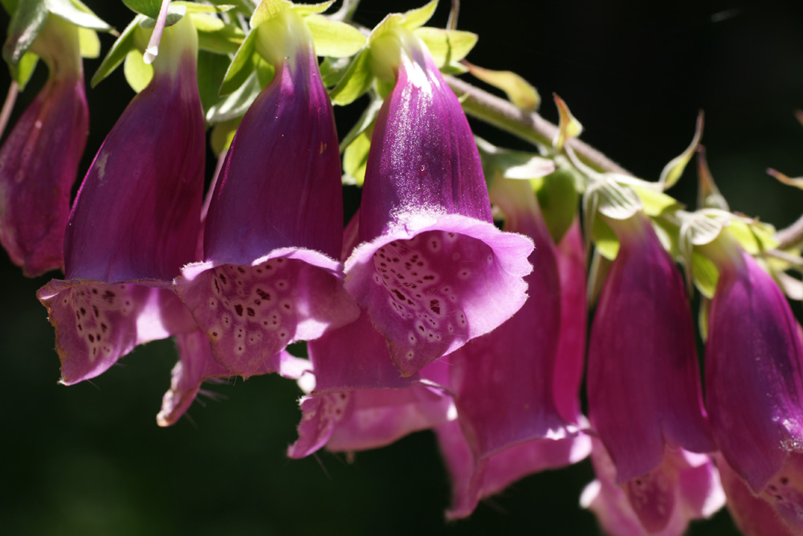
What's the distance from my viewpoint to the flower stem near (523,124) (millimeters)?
It's 181 millimeters away.
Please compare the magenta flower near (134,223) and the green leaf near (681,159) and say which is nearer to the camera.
The magenta flower is nearer the lens.
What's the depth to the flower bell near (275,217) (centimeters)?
Somewhere near 13.5 centimeters.
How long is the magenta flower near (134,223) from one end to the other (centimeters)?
4.6 centimeters.
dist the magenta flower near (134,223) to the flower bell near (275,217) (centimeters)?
Close to 1.8 centimeters.
